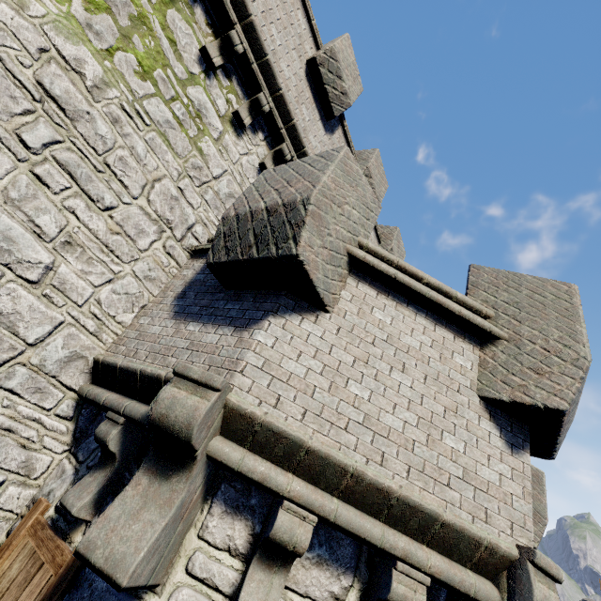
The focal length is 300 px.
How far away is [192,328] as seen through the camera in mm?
3482

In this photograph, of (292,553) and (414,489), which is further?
(414,489)

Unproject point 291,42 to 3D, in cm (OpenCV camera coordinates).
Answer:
(-19, -562, 655)

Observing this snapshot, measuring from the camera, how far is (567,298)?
146 inches

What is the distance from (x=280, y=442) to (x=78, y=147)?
4.11 meters

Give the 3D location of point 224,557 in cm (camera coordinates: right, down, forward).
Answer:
(-62, 210, 246)

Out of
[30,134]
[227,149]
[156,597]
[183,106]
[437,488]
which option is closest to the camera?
[156,597]

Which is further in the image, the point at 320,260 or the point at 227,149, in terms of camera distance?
the point at 227,149

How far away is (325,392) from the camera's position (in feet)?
9.41

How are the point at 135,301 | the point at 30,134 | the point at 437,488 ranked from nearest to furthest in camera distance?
1. the point at 437,488
2. the point at 30,134
3. the point at 135,301

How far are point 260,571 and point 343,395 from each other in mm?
1517

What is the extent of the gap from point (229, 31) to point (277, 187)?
159 inches

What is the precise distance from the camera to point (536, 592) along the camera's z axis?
2.45 metres

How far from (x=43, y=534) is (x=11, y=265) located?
8.75 ft

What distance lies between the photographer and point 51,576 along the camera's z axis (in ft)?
8.27

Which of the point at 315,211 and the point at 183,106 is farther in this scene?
the point at 183,106

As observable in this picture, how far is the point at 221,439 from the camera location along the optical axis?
8.35 feet

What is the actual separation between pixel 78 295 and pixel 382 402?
3.74m

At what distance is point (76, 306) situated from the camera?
3.63m

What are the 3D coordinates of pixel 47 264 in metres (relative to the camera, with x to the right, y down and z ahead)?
(-2.87, -0.41, 3.40)

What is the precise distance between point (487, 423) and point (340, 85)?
798 cm

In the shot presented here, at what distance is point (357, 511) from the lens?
8.56 feet

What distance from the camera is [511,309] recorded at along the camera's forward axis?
3910mm
